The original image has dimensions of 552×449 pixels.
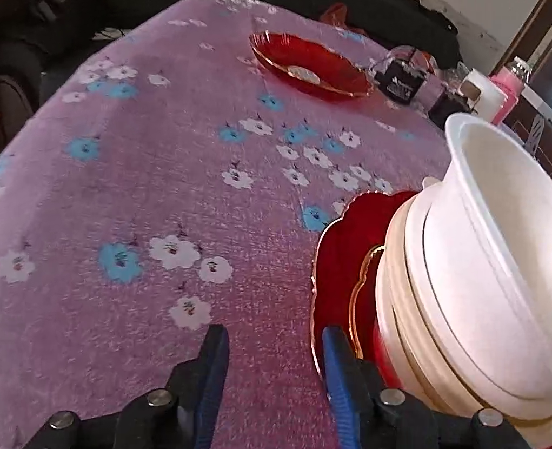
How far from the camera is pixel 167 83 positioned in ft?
0.88

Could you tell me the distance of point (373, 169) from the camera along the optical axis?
0.30m

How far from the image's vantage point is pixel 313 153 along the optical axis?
0.929 ft

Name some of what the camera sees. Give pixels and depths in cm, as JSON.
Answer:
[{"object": "single red plate", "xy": [308, 65], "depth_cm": 41.7}, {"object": "purple flowered tablecloth", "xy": [147, 184], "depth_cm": 19.4}]

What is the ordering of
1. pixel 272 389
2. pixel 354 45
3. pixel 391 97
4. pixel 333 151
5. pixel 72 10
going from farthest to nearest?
pixel 72 10 > pixel 354 45 > pixel 391 97 > pixel 333 151 > pixel 272 389

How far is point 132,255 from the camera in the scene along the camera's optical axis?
15.9 cm

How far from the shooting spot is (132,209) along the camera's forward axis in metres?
0.18

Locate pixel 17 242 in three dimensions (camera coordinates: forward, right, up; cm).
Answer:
(13.3, -13.3, -0.7)

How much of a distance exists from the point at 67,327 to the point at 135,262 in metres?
0.05

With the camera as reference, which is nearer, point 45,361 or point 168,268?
point 45,361

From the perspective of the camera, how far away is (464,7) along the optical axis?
1356mm

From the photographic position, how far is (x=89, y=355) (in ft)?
0.39

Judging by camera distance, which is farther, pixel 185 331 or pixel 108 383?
pixel 185 331

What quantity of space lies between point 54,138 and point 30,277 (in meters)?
0.11

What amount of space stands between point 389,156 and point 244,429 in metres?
0.29

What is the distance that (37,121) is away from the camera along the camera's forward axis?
7.57 inches

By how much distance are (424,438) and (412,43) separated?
5.509ft

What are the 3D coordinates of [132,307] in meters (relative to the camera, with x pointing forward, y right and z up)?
(0.143, -0.068, -0.038)
